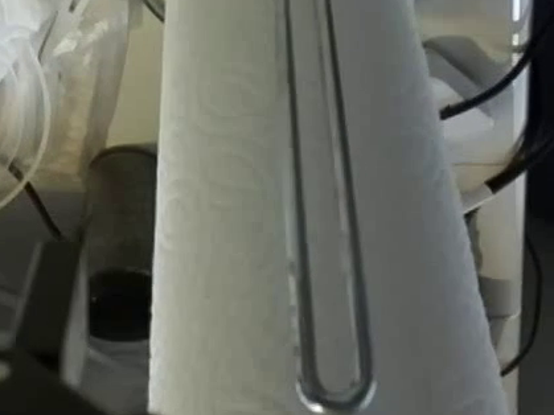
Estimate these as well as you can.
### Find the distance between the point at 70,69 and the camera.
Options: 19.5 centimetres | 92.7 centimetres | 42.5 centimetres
42.5 centimetres

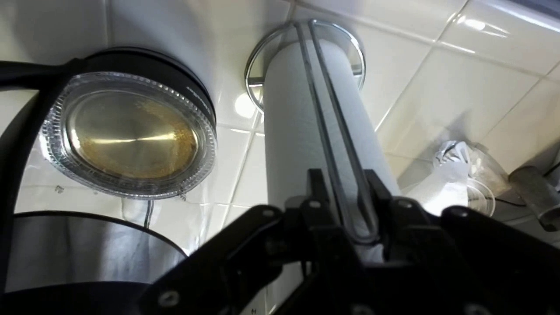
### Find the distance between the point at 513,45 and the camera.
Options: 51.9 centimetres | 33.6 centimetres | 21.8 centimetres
33.6 centimetres

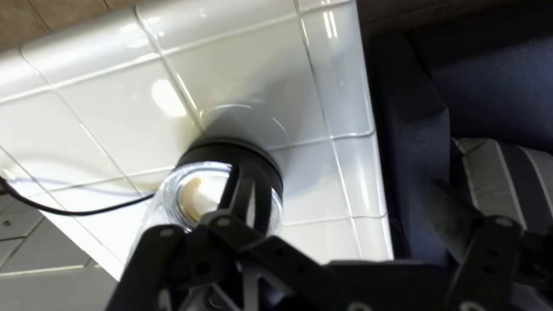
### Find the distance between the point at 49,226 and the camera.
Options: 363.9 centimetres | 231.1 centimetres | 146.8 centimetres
146.8 centimetres

